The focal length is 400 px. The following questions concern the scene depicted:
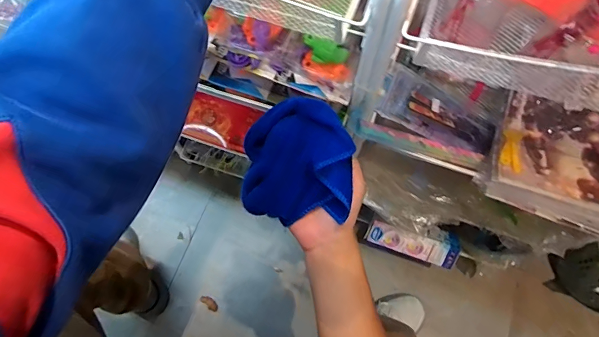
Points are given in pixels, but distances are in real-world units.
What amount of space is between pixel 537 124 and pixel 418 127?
0.543 ft

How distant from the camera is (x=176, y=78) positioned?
0.297 m

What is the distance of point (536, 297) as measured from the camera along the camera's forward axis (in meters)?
0.976

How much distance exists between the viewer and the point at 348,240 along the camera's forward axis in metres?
0.436

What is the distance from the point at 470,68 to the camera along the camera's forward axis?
401 millimetres

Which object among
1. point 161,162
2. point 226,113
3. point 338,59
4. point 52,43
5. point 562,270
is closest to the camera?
point 52,43

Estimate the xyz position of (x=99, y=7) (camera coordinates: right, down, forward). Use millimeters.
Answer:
(-128, -103, 254)

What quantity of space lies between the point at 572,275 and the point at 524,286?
5.64 inches

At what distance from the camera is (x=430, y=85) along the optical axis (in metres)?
0.596

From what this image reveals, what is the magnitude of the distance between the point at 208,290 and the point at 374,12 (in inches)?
30.61

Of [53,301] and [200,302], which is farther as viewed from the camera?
[200,302]

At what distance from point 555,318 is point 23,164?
3.729 ft

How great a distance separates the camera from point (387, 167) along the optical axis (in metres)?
0.656

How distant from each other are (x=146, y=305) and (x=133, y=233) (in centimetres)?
20.5

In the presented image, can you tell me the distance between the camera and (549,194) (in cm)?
47.5

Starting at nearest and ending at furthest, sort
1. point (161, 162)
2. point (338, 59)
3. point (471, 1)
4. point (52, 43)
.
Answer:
point (52, 43) → point (161, 162) → point (471, 1) → point (338, 59)

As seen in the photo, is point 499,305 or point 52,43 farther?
point 499,305

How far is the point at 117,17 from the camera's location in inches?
10.18

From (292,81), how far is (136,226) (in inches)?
26.37

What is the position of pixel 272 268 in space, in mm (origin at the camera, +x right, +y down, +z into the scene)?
(-67, 245, 970)

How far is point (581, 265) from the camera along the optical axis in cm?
97.5

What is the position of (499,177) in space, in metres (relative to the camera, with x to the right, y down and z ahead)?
(0.254, 0.011, 0.503)

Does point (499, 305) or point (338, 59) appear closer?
point (338, 59)
